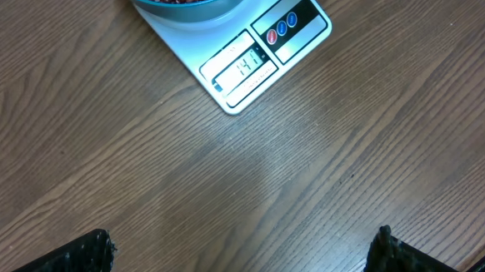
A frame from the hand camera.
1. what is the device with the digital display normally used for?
weighing things
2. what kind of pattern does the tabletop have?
it has a wood grain pattern with darker streaks running diagonally.
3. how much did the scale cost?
i can't tell the price of the scale from a photo.
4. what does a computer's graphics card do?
it handles drawing the images that show up on the screen.
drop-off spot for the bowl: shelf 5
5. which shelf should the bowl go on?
shelf 5
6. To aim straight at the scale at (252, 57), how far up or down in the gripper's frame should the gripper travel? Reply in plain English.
Just 33 millimeters up.
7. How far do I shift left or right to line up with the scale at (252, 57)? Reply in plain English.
8 millimeters to the right to line up with the scale at (252, 57).
